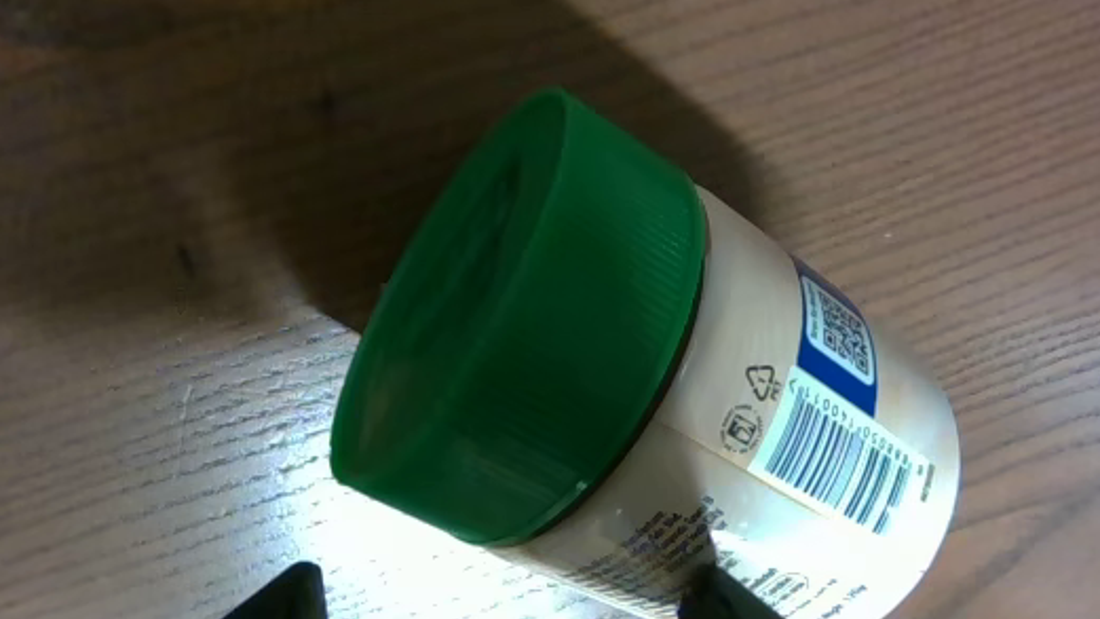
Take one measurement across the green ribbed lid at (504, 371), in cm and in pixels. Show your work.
Real size ≈ 5.7 cm
Endpoints: (424, 518), (632, 140)
Size in the image = √((632 − 424)² + (518 − 140)²) = 431 px
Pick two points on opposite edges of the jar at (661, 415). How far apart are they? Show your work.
Real size ≈ 5.6 cm
Endpoints: (563, 580), (768, 240)
Size in the image = √((768 − 563)² + (580 − 240)²) = 397 px
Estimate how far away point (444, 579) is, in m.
0.159
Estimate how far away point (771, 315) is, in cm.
9.1
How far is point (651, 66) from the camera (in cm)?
13.5
